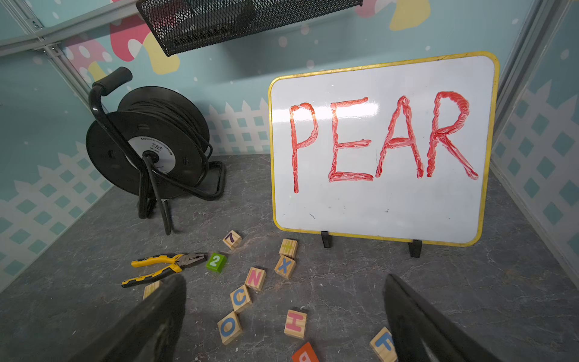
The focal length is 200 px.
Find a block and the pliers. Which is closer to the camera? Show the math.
Block: pixel (228, 326), depth ~ 32.8 cm
Pliers: pixel (184, 260), depth ~ 42.8 cm
Compare the depths: 32.8 < 42.8
Answer: block
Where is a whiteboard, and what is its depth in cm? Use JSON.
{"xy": [401, 206], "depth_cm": 35.4}
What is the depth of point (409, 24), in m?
0.431
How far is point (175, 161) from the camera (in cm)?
49.2
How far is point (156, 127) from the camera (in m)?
0.435
